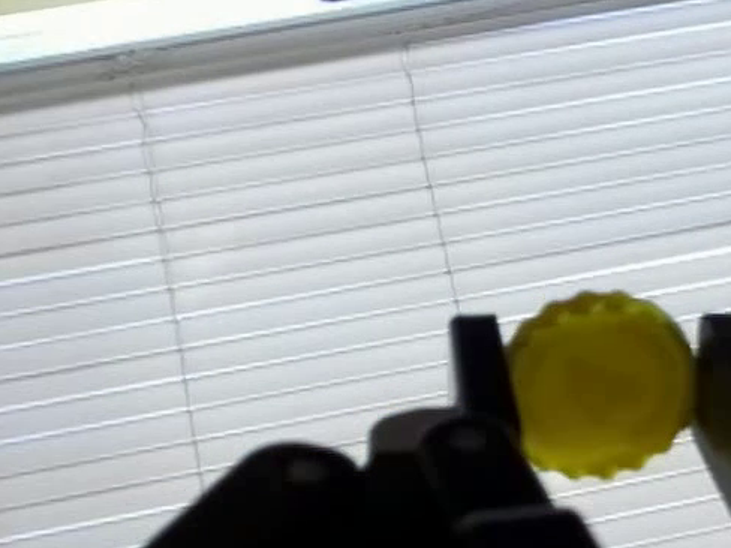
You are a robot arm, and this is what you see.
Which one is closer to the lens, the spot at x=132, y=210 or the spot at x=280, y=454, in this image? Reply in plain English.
Should be the spot at x=280, y=454.
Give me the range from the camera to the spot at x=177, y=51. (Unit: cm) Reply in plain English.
That's 76.6 cm.
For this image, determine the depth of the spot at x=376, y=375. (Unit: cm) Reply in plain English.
The depth is 74.9 cm.
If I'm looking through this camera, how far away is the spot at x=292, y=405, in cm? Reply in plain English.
The camera is 74.4 cm from the spot at x=292, y=405.
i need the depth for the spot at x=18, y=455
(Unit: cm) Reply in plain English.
That's 73.3 cm.
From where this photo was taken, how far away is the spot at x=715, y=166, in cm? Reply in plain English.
Approximately 77.3 cm.
